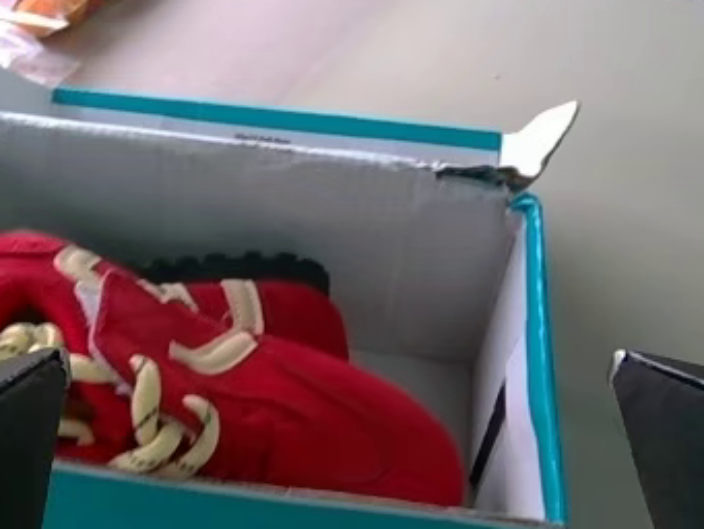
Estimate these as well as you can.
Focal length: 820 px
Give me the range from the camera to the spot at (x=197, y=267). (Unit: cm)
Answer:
26.5 cm
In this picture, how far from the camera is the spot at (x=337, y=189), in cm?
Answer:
25.7 cm
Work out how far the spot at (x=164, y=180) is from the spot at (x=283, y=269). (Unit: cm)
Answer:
4.8 cm
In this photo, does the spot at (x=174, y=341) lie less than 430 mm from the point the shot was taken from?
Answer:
yes
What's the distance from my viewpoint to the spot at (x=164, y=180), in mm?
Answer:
264 mm
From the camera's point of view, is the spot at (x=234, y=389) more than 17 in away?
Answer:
no
